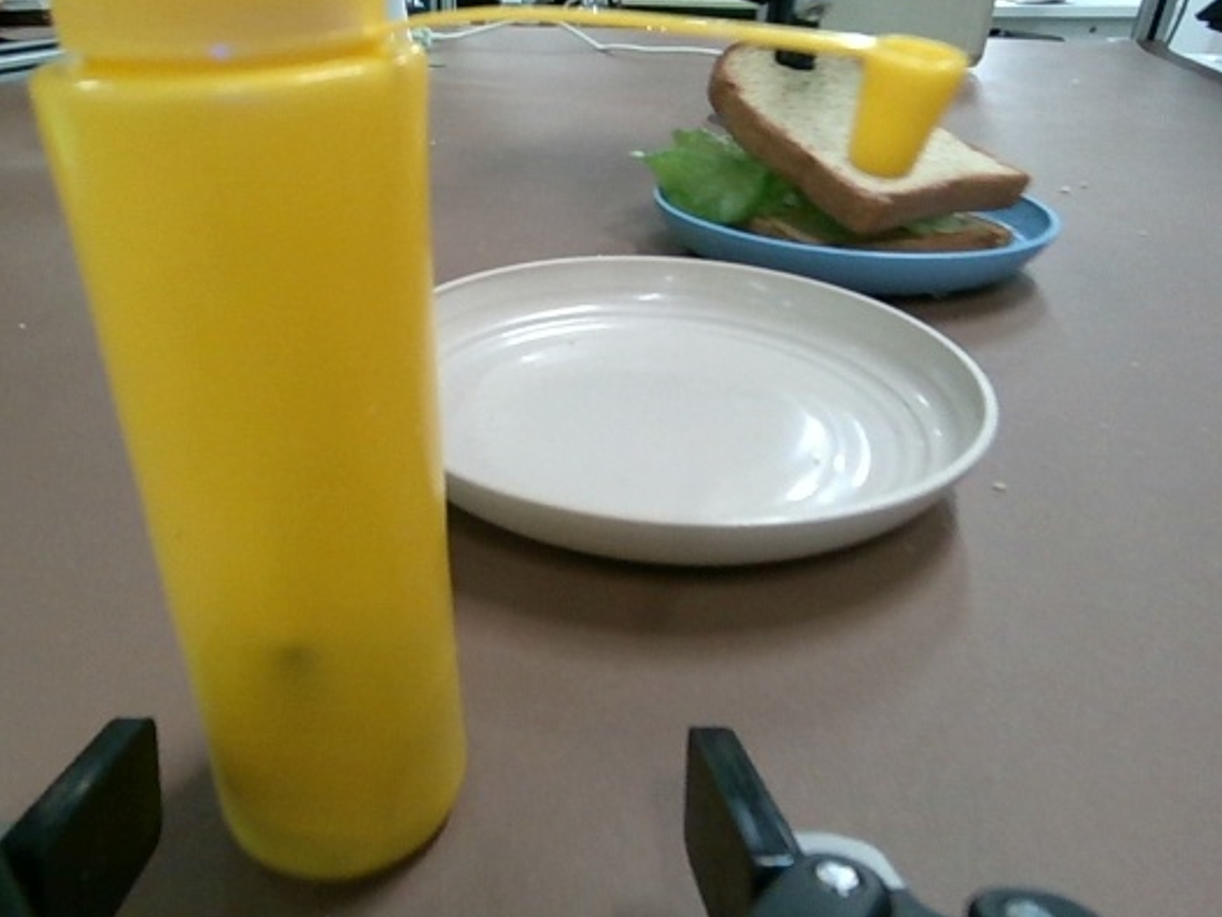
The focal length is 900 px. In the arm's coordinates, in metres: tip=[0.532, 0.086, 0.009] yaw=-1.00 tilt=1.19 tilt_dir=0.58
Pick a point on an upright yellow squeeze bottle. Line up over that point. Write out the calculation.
Upright yellow squeeze bottle: at (252, 366)
Going straight down, the gripper lands at: (430, 743)
Error right in the picture: about -0.016 m
Error up in the picture: about -0.019 m, after correcting for the viewing angle (in raw pixels, the point is above the landing spot)
Picture right, in the arm's axes = (cos(yaw), sin(yaw)) = (cos(-1.00), sin(-1.00)) = (0.540, -0.841)
Picture up, in the arm's axes = (-sin(yaw), cos(yaw)) = (0.841, 0.540)
Move = error right * picture right + error up * picture up = -0.016 * (0.540, -0.841) + (-0.019) * (0.841, 0.540) = (-0.025, 0.003) m
New position = tip + move = (0.532, 0.086) + (-0.025, 0.003) = (0.507, 0.089) m
Distance to move = sqrt((-0.025)^2 + 0.003^2) = 0.025 m
Lined up before the move (within 0.02 m)? 0.025 >= 0.02, so no
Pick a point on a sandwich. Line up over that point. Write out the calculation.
Sandwich: at (815, 133)
Going straight down, the gripper lands at: (430, 743)
Error right in the picture: about 0.168 m
Error up in the picture: about 0.317 m
Picture right, in the arm's axes = (cos(yaw), sin(yaw)) = (cos(-1.00), sin(-1.00)) = (0.540, -0.841)
Picture up, in the arm's axes = (-sin(yaw), cos(yaw)) = (0.841, 0.540)
Move = error right * picture right + error up * picture up = 0.168 * (0.540, -0.841) + 0.317 * (0.841, 0.540) = (0.357, 0.030) m
New position = tip + move = (0.532, 0.086) + (0.357, 0.030) = (0.889, 0.116) m
Distance to move = sqrt(0.357^2 + 0.030^2) = 0.358 m
Lined up before the move (within 0.02 m)? 0.358 >= 0.02, so no
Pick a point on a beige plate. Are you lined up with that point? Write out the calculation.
Beige plate: at (706, 401)
Going straight down, the gripper lands at: (430, 743)
Error right in the picture: about 0.087 m
Error up in the picture: about 0.159 m
Picture right, in the arm's axes = (cos(yaw), sin(yaw)) = (cos(-1.00), sin(-1.00)) = (0.540, -0.841)
Picture up, in the arm's axes = (-sin(yaw), cos(yaw)) = (0.841, 0.540)
Move = error right * picture right + error up * picture up = 0.087 * (0.540, -0.841) + 0.159 * (0.841, 0.540) = (0.181, 0.013) m
New position = tip + move = (0.532, 0.086) + (0.181, 0.013) = (0.713, 0.099) m
Distance to move = sqrt(0.181^2 + 0.013^2) = 0.181 m
Lined up (within 0.02 m)? 0.181 >= 0.02, so no
